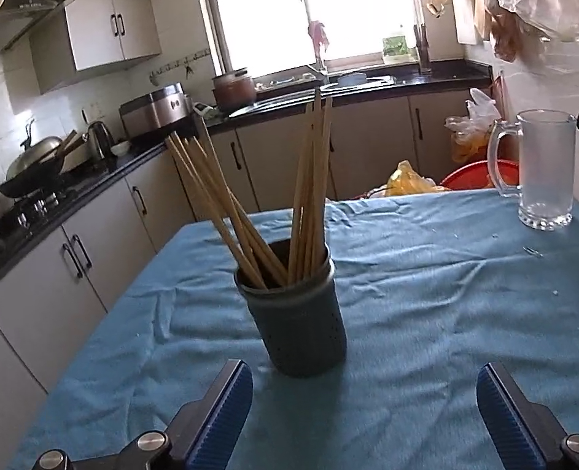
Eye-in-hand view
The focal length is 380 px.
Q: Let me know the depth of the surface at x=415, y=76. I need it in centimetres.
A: The camera is 156 cm from the surface at x=415, y=76.
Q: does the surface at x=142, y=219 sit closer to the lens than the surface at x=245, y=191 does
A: yes
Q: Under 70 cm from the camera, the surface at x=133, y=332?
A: yes
